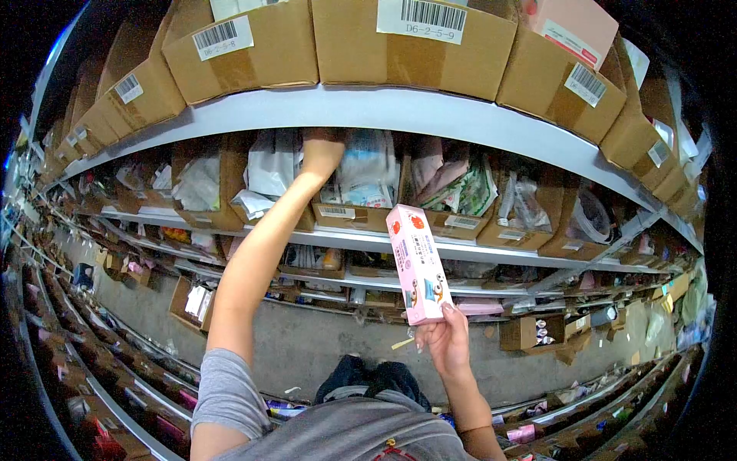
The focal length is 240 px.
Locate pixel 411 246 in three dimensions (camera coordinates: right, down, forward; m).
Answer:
(0.063, 0.010, 0.299)

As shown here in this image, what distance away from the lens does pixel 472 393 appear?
0.852 feet

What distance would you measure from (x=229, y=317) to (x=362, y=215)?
25.5 centimetres

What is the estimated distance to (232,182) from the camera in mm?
371

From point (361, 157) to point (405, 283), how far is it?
0.658ft

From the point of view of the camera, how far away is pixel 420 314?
258 millimetres

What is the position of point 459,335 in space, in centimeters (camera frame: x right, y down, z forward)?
(11.4, 11.3, 24.7)

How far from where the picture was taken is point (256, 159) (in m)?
0.370

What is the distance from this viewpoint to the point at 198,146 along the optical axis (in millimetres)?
384

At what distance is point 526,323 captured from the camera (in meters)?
1.095

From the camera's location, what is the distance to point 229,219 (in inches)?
15.35

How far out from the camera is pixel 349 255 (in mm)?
662

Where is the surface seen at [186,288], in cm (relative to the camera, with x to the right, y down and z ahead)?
(-121.8, 33.7, 126.8)

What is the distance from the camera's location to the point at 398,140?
0.336 m
